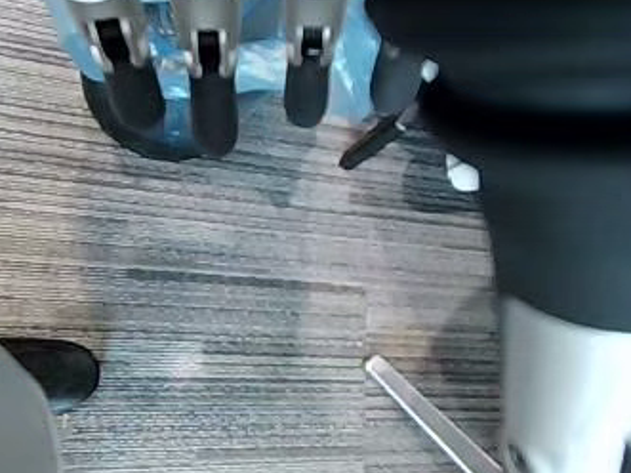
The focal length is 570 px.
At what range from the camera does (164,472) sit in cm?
54.9

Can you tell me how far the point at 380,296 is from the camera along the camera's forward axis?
0.672 m

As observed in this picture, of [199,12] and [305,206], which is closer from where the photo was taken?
[199,12]

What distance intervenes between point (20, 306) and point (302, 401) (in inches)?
11.87

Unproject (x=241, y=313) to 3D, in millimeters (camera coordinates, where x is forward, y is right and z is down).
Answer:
(603, -79, 82)

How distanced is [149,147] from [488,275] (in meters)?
0.441

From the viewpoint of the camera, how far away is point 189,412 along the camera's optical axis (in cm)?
56.7

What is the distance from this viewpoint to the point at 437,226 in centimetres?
71.9

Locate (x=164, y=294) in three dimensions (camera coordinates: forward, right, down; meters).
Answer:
(0.574, -0.154, 0.059)

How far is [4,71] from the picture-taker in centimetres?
54.3

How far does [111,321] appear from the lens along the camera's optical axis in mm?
549

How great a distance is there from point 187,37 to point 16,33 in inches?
20.21

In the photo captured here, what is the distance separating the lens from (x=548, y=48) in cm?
4.2

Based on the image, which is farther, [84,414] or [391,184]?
[391,184]

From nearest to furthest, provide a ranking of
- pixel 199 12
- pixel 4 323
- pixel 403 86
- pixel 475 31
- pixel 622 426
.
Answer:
1. pixel 475 31
2. pixel 622 426
3. pixel 199 12
4. pixel 403 86
5. pixel 4 323

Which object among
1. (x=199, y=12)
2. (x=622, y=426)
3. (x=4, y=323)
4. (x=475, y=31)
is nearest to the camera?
(x=475, y=31)

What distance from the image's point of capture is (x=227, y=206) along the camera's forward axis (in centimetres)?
61.6

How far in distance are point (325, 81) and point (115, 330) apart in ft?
1.507

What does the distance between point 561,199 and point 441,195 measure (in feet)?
2.247

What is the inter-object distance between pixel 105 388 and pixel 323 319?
0.240 m

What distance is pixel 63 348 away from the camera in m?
0.511

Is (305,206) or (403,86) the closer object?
(403,86)

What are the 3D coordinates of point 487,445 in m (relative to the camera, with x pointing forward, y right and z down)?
(0.694, 0.202, 0.248)
